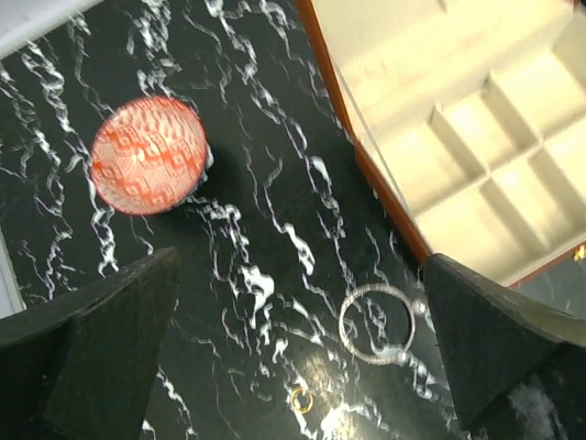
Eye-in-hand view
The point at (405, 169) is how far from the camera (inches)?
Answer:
16.1
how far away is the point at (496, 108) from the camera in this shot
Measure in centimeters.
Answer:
39.7
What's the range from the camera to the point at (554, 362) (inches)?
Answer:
2.9
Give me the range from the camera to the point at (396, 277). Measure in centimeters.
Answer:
39.7
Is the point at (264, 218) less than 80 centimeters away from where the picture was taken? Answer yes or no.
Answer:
Yes
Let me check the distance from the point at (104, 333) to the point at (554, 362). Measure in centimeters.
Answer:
9.1
